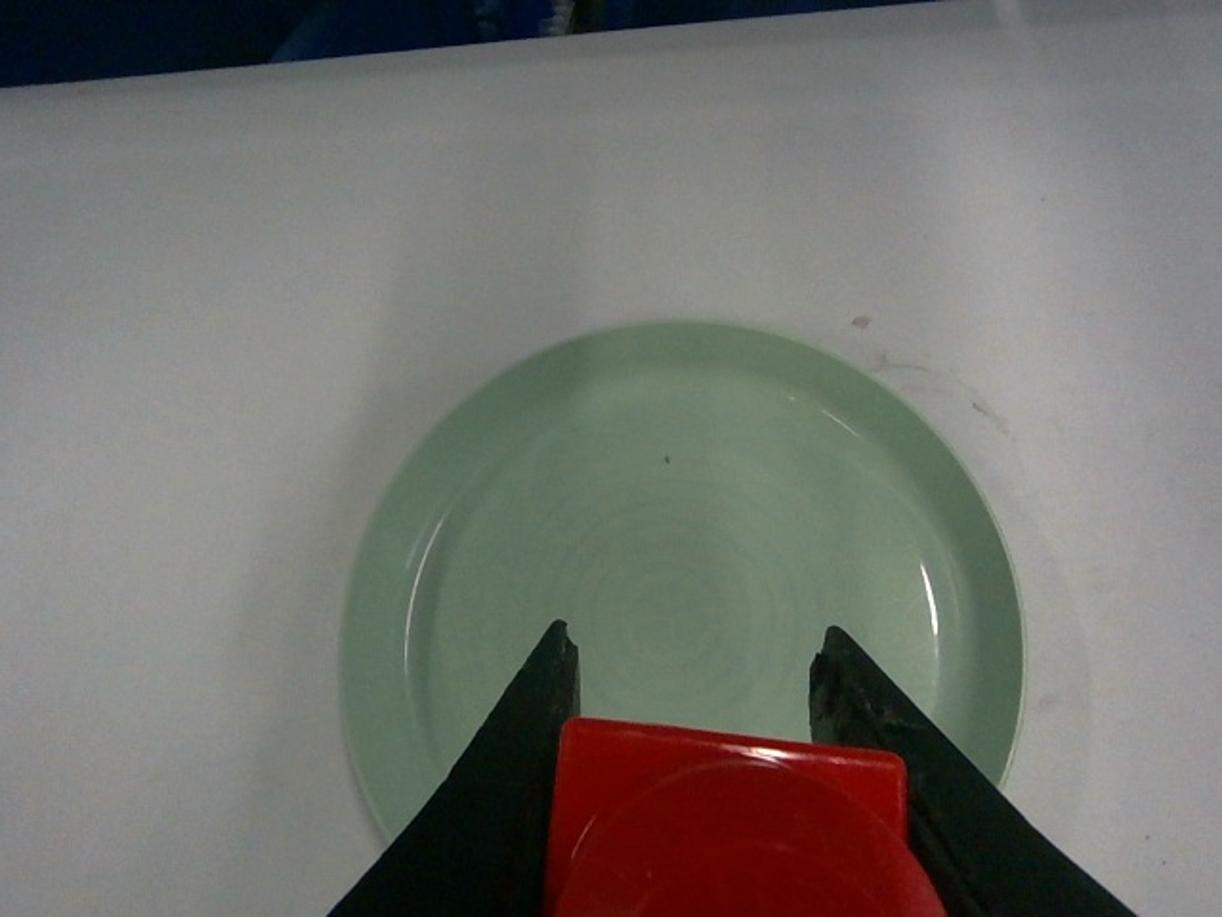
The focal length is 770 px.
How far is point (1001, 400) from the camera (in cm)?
24.7
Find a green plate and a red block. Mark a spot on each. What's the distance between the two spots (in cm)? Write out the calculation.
Green plate: pixel (688, 497), depth: about 24.2 cm
Red block: pixel (726, 824), depth: about 6.3 cm
Offset across the image: about 2.5 cm
Depth offset = 24.2 - 6.3 = 17.9 cm
Distance = sqrt(offset across the image^2 + depth offset^2) = sqrt(2.5^2 + 17.9^2) = 18.1 cm
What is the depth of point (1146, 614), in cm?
21.2
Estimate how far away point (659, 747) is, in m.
0.069
